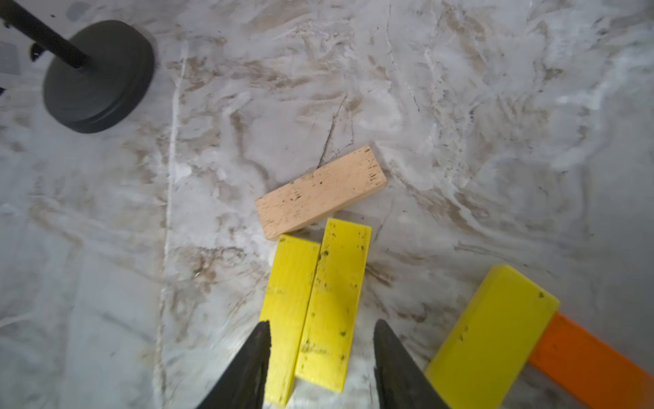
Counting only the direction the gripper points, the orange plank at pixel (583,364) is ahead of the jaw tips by 0.007 meters.
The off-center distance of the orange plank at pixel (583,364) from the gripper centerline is 0.130 meters right.
